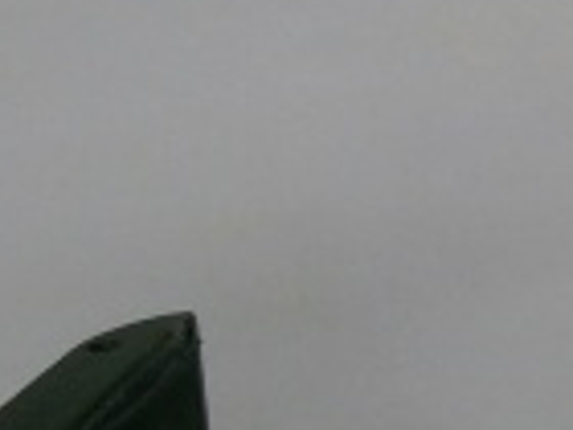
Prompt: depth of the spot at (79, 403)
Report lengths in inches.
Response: 3.1 inches.

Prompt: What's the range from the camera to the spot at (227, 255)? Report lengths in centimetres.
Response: 19.6 centimetres.

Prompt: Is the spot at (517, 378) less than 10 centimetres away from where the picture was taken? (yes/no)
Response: No.

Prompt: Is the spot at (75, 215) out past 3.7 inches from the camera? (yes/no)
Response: Yes.

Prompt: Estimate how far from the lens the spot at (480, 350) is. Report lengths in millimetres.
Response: 175 millimetres.

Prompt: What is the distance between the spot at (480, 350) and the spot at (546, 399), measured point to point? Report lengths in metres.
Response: 0.017 metres.

